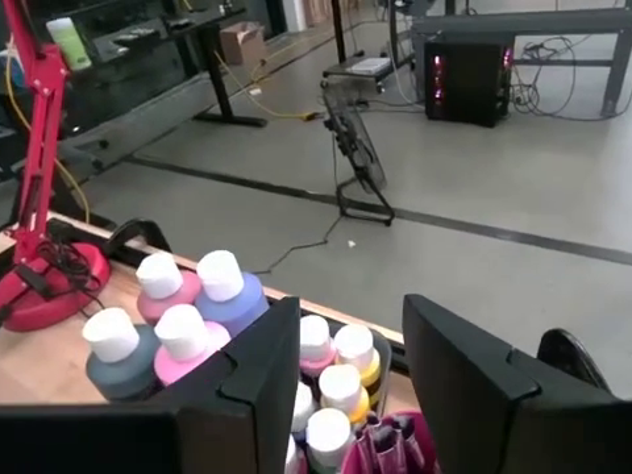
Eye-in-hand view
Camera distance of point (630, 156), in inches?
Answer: 82.5 inches
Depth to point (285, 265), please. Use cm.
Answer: 187.8 centimeters
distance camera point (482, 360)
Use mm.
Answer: 69 millimeters
